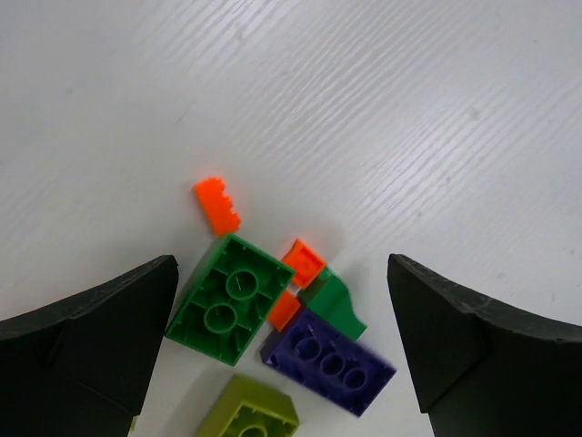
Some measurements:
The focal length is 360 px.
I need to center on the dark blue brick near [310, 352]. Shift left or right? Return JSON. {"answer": "right"}
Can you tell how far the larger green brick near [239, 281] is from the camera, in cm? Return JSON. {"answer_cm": 15}
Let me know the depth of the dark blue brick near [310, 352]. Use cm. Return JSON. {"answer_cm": 17}
